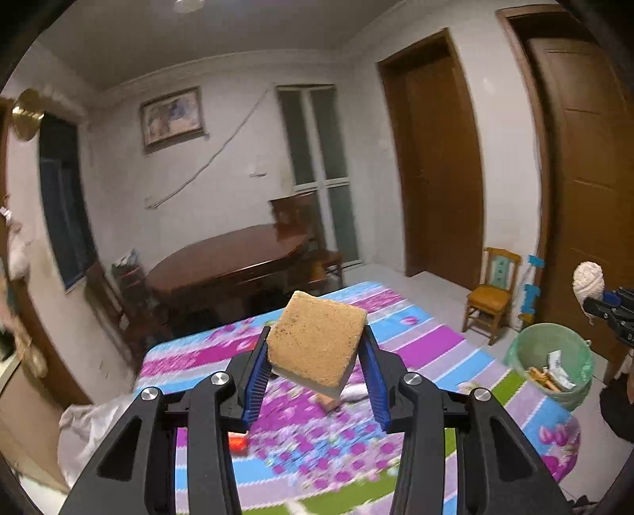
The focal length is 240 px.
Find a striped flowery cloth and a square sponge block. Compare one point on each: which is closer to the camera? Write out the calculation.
Striped flowery cloth: at (309, 460), depth: about 27.8 cm
Square sponge block: at (313, 340), depth: about 9.1 cm
Compare the depths: 9.1 < 27.8
Answer: square sponge block
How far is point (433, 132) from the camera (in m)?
1.56
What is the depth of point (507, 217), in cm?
109.7
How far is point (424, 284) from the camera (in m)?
2.01
